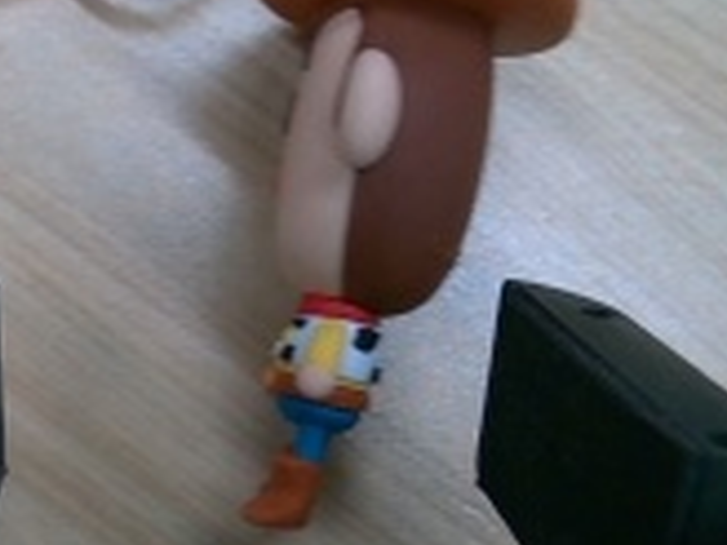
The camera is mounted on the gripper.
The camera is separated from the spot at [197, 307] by 0.121 metres.
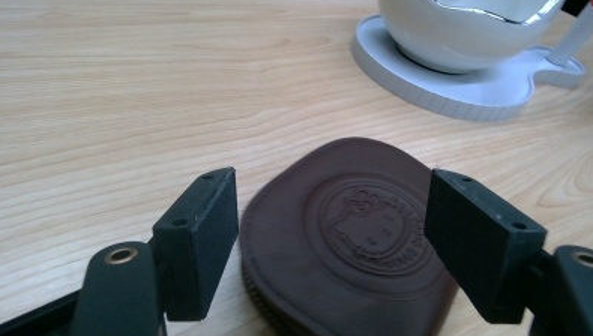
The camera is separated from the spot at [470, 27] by 0.226 metres.
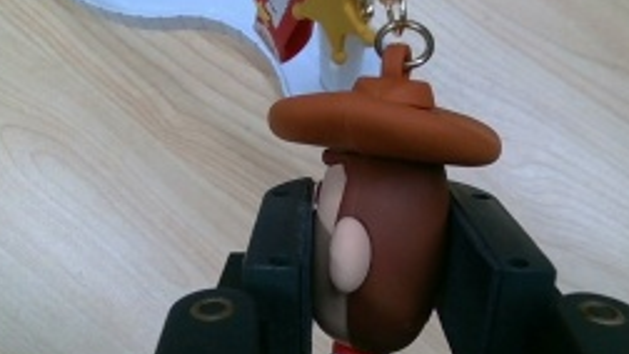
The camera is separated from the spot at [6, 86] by 0.285 metres.
